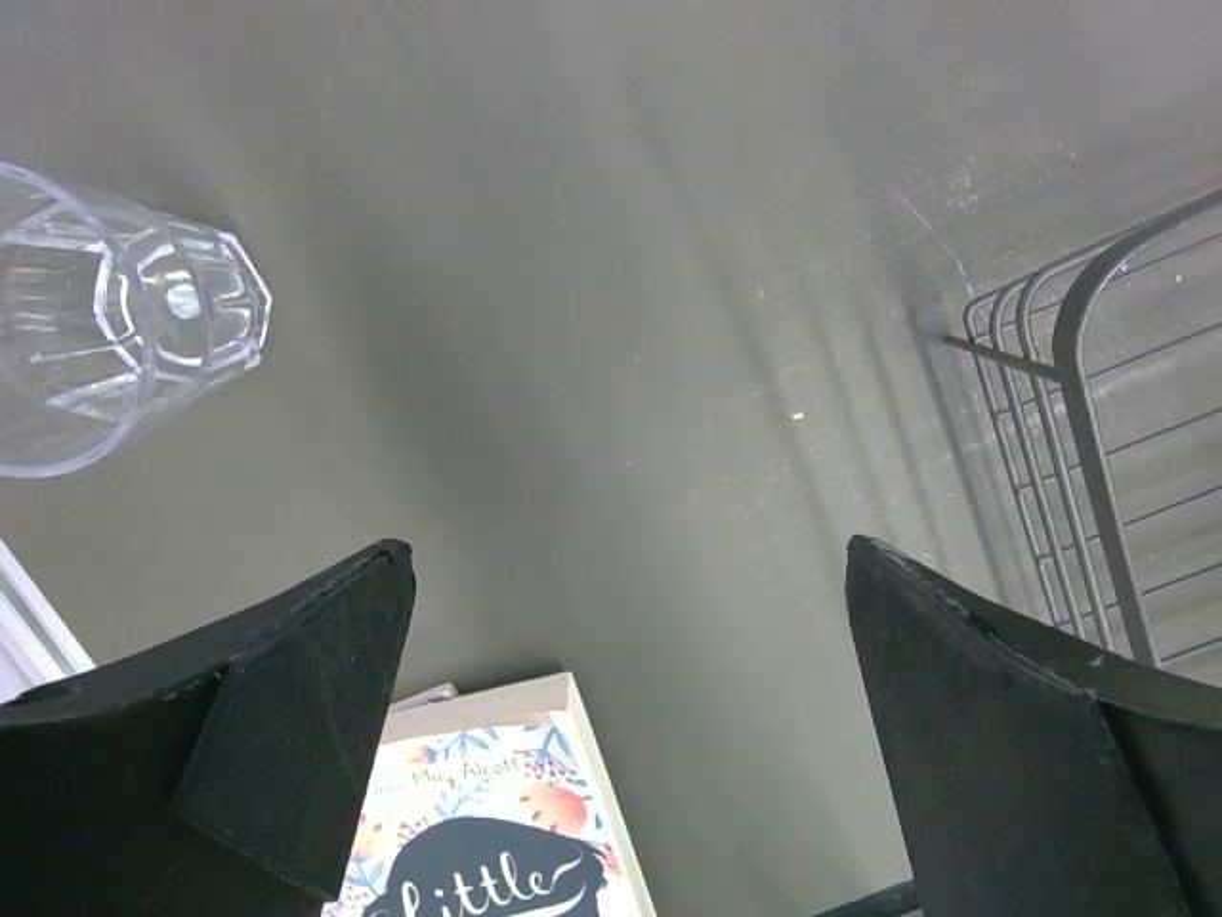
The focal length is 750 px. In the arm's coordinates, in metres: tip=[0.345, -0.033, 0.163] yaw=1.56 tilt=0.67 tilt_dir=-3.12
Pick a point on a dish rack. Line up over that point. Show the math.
Dish rack: pixel (1131, 478)
Going straight down, the gripper lands at: (638, 433)
Error right in the image ≈ 0.196 m
Error up in the image ≈ -0.019 m
Image right, in the arm's axes = (cos(yaw), sin(yaw)) = (cos(1.56), sin(1.56)) = (0.011, 1.000)
Image up, in the arm's axes = (-sin(yaw), cos(yaw)) = (-1.000, 0.011)
Move = error right × image right + error up × image up = 0.196 × (0.011, 1.000) + (-0.019) × (-1.000, 0.011) = (0.021, 0.196) m
Goal = tip + move = (0.345, -0.033) + (0.021, 0.196) = (0.366, 0.163) m
Distance to move = √(0.021² + 0.196²) = 0.197 m
Lined up before the move (within 0.02 m)? 0.197 ≥ 0.02, so no
